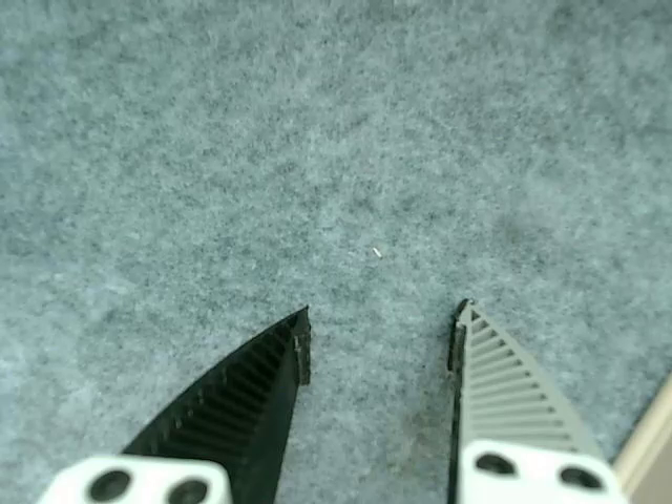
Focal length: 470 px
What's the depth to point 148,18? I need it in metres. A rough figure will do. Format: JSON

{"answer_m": 0.12}

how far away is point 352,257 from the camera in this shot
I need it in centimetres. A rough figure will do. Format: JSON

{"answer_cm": 12}

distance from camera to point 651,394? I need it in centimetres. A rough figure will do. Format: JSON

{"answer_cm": 13}

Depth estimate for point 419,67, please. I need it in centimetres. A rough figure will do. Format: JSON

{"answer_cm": 12}

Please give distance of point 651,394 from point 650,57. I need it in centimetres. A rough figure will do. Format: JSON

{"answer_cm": 9}

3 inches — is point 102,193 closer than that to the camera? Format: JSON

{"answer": false}

